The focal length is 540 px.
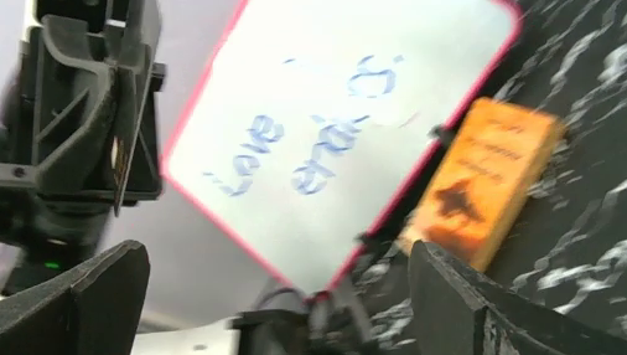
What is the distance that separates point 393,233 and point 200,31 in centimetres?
34.9

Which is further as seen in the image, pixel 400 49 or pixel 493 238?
pixel 400 49

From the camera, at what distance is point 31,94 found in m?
0.285

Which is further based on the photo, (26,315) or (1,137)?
(1,137)

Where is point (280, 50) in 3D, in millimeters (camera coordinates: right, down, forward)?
(-41, -155, 659)

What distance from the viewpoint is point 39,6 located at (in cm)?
31.8

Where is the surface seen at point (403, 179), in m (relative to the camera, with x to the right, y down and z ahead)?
(0.102, 0.002, 0.615)

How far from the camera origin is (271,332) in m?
0.513

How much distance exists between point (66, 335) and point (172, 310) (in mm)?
823

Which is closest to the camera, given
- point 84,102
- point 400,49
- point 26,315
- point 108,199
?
point 26,315

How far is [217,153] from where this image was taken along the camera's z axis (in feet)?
2.344

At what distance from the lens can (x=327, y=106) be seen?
64.3 cm

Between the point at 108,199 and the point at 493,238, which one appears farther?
the point at 493,238

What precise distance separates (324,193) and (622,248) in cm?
34.4

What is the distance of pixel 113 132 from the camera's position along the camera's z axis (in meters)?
0.232

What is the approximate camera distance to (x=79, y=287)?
0.341ft

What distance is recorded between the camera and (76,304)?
0.327ft

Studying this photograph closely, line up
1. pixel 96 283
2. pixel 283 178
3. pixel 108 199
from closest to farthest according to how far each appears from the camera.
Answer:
pixel 96 283 < pixel 108 199 < pixel 283 178

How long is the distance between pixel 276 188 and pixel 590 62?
0.373 meters

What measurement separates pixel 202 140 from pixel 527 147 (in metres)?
0.415

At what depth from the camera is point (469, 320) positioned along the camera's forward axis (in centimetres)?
9.8

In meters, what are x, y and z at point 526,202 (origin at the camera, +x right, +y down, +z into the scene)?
(0.190, 0.023, 0.484)

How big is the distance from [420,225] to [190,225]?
0.381 metres
